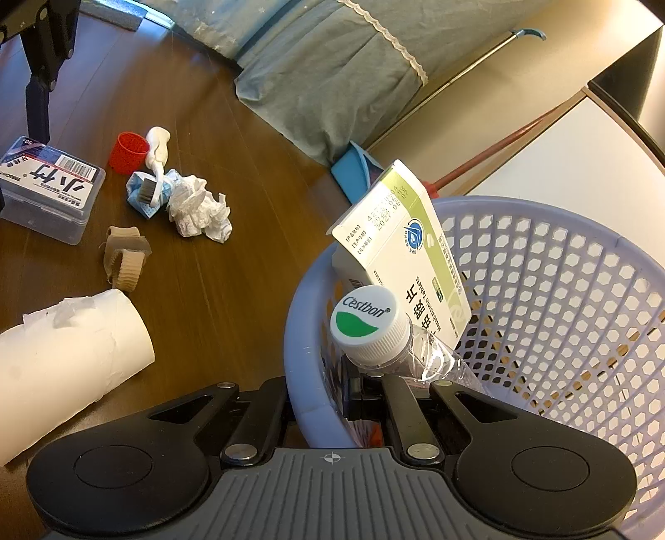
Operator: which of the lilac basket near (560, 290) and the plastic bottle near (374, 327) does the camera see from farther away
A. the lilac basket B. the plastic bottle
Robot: A
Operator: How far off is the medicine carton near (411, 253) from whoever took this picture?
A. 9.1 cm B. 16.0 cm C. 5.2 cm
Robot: B
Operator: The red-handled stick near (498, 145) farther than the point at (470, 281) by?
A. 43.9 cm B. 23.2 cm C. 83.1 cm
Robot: A
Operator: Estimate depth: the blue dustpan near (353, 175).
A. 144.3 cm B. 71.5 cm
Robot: B
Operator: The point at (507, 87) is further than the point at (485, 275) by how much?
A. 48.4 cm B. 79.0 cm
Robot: A
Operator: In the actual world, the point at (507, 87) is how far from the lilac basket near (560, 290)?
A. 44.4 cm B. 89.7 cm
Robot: B
